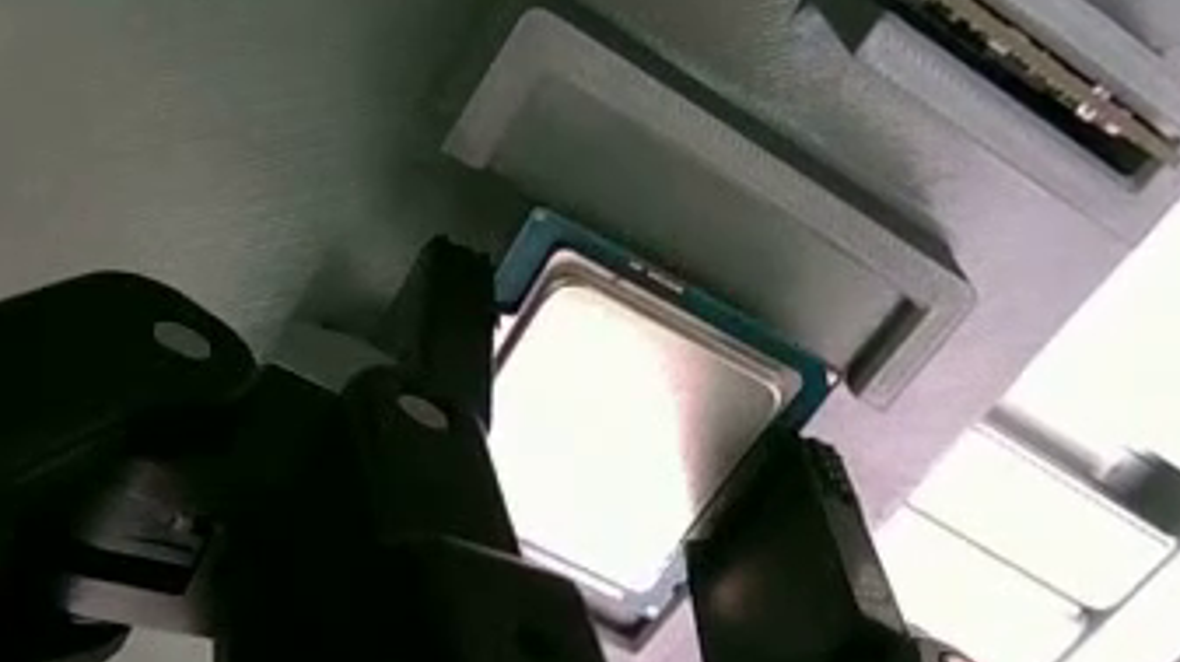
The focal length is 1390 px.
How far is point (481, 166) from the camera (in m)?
0.143
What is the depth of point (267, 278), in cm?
16.1
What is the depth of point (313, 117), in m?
0.151
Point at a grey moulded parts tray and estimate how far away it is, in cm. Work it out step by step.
Pixel: (582, 124)
Opposite edges: (489, 70), (944, 339)
Span in pixels = sqrt((944 - 489)^2 + (339 - 70)^2) = 529 px
Real span: about 5.7 cm
Distance = focal length * real span / span in pixels = 1390 * 5.7 / 529 = 15.0 cm
